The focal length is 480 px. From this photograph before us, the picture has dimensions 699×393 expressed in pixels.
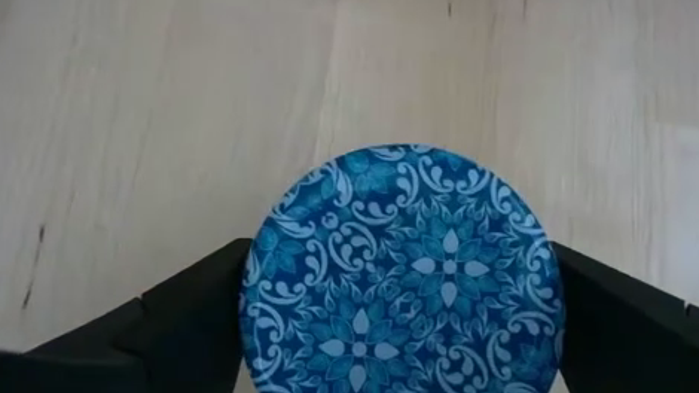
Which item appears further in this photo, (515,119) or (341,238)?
(515,119)

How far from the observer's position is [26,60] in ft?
0.434

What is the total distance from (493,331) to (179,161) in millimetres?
91

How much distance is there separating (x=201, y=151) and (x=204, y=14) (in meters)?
0.042

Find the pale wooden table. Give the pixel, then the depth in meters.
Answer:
(92, 82), 0.133 meters

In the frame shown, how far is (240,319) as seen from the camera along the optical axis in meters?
0.089

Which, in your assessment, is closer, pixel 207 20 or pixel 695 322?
pixel 695 322

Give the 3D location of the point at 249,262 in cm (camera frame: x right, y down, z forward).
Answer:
(-1.8, 1.2, 8.8)

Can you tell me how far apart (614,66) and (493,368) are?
109 millimetres

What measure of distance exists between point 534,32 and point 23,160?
15.1 cm

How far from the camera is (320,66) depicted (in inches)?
5.47

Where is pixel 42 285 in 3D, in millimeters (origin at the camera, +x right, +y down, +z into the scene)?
(-78, 22, 122)

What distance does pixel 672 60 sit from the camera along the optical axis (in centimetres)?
14.8

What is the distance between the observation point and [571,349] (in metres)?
0.090

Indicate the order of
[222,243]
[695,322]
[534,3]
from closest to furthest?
[695,322] < [222,243] < [534,3]

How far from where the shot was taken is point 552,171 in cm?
13.8

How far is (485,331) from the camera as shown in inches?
3.38

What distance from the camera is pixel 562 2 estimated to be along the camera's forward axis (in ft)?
0.490
